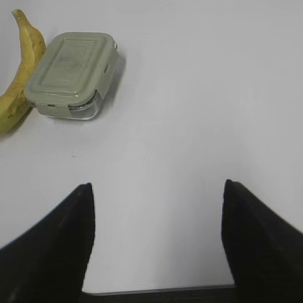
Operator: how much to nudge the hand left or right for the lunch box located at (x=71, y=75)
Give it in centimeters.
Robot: 10.9cm left
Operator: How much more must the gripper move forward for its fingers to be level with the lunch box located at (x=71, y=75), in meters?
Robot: 0.318m
